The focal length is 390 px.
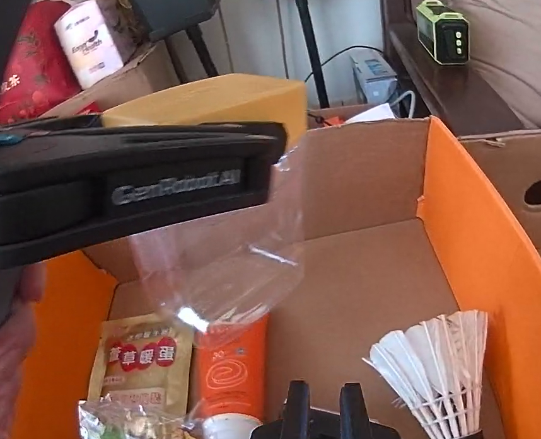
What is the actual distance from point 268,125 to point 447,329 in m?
0.119

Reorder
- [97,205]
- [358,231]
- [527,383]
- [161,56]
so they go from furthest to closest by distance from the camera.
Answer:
[161,56]
[358,231]
[527,383]
[97,205]

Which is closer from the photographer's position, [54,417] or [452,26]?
[54,417]

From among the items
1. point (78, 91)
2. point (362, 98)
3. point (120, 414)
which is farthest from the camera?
point (362, 98)

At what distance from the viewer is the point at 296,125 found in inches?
6.99

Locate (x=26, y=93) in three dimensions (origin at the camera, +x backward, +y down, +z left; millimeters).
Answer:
(-589, -251, 449)

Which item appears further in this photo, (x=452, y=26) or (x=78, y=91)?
(x=78, y=91)

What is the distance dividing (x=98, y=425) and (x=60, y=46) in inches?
27.10

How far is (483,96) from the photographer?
46.0 centimetres

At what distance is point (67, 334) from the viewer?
0.251 meters

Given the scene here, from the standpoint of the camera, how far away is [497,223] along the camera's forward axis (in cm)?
16.4

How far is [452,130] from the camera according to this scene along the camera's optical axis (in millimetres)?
421

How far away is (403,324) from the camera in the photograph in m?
0.228

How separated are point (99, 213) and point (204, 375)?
6.60 inches

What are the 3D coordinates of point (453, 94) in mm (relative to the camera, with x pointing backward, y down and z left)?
(-476, -183, -242)

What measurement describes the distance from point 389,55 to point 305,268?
0.788 meters

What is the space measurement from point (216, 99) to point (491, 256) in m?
0.151

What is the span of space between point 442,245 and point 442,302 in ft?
0.131

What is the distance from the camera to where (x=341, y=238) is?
0.967ft

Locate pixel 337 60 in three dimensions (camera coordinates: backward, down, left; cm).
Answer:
(-96.1, -42.7, -16.1)

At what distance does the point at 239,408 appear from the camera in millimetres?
187

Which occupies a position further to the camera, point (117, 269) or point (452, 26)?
point (452, 26)

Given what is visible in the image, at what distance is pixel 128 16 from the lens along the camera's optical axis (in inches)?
27.79
